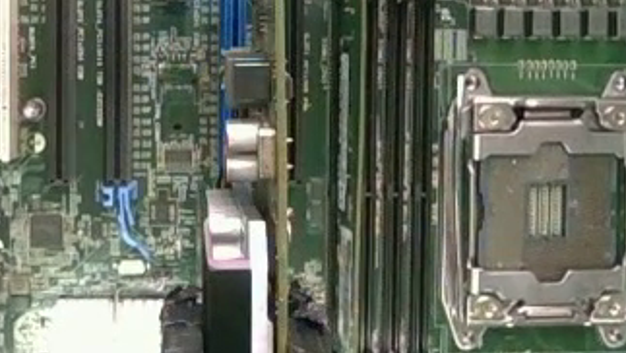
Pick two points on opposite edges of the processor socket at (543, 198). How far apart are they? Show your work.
Actual span: about 8.3 cm
Edges: (543, 97), (543, 324)
Span in pixels = 324 - 97 = 227 px
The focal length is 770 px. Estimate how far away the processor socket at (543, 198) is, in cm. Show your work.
Distance = focal length * actual span / span in pixels = 770 * 8.3 / 227 = 28.2 cm
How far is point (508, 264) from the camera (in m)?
0.28
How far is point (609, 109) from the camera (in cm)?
27.5
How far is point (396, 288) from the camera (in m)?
0.28
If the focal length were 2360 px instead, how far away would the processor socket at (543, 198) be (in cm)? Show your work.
Distance = focal length * actual span / span in pixels = 2360 * 8.3 / 227 = 86.3 cm
